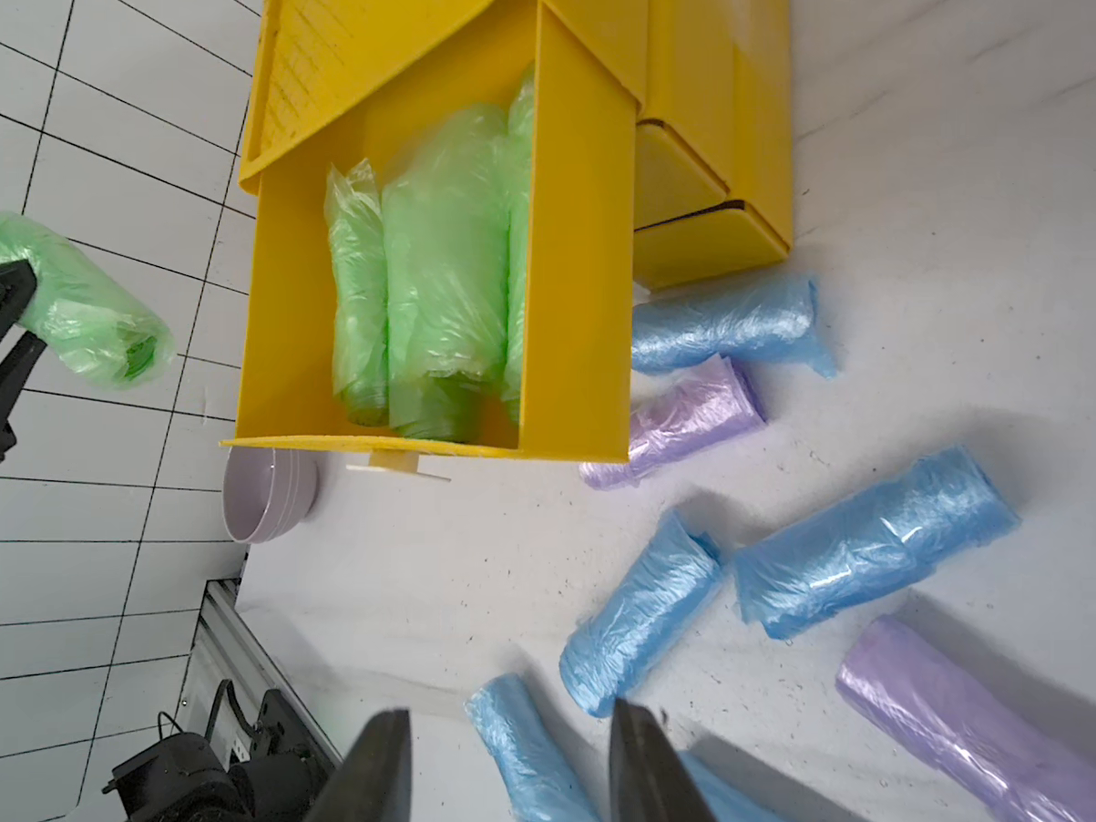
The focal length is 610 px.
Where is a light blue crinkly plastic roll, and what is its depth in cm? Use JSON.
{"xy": [616, 646], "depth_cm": 32.7}
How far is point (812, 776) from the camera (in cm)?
28.2
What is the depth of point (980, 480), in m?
0.236
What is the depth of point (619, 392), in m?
0.206
